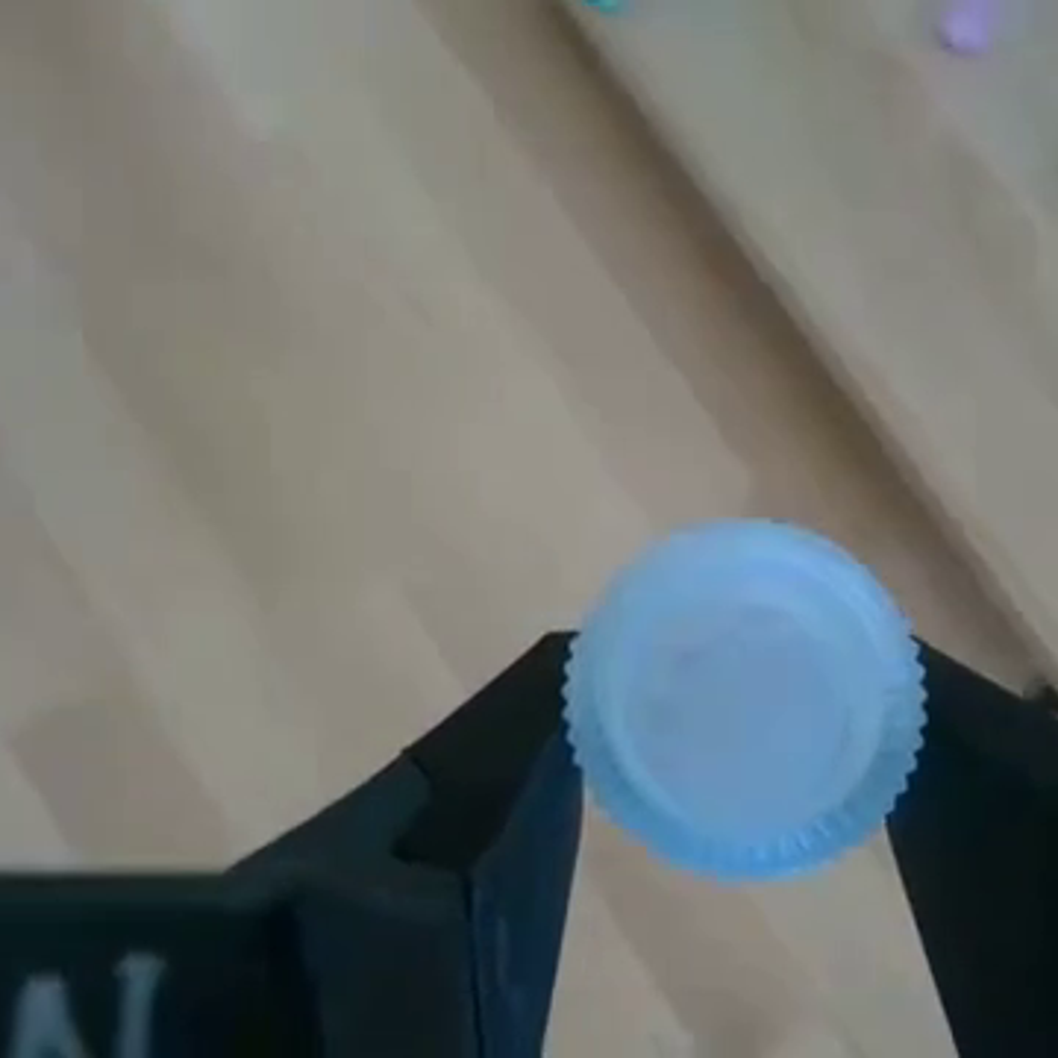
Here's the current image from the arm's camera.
the white ribbed cap distance from viewpoint (centimeters): 8.3
the white ribbed cap width (centimeters): 3.2
